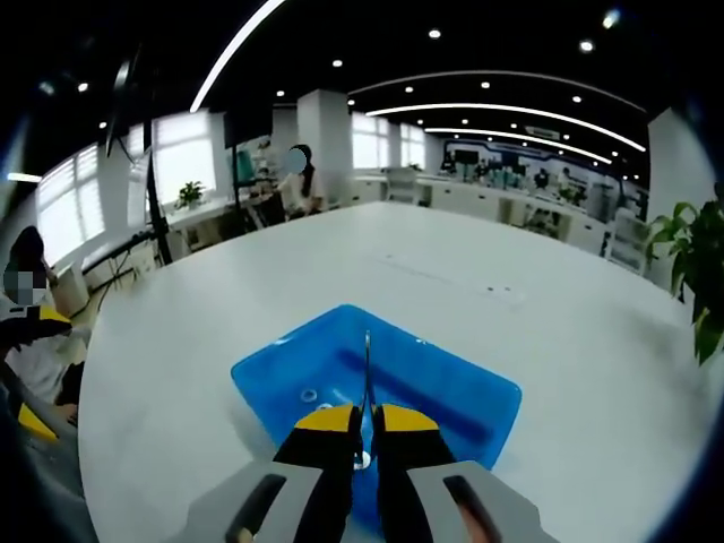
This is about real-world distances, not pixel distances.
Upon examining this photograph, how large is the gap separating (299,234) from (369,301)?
1.257ft

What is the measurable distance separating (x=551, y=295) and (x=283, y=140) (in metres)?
4.895

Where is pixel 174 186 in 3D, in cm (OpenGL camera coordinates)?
(-312.1, 173.3, -273.6)

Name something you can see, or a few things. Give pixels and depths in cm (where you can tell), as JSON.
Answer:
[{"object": "tweezers", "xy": [368, 364]}, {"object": "washer", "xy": [308, 396], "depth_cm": 18.4}, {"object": "container", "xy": [453, 396], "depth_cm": 15.9}]

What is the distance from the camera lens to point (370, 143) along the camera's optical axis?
481.4 cm

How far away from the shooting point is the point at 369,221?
2.359 ft

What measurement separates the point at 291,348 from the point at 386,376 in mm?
84

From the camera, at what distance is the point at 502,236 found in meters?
0.597

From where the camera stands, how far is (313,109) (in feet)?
10.259

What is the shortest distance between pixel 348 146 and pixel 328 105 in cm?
90.7

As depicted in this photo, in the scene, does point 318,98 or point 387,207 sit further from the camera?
point 318,98

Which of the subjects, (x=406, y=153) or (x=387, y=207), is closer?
(x=387, y=207)

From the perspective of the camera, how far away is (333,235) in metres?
0.590

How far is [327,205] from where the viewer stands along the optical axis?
212.5cm

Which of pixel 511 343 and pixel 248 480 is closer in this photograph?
pixel 248 480

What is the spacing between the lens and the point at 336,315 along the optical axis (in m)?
0.208

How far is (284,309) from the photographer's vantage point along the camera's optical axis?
30.7 centimetres

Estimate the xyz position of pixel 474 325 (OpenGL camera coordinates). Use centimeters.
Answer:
(13.2, -4.1, -26.6)
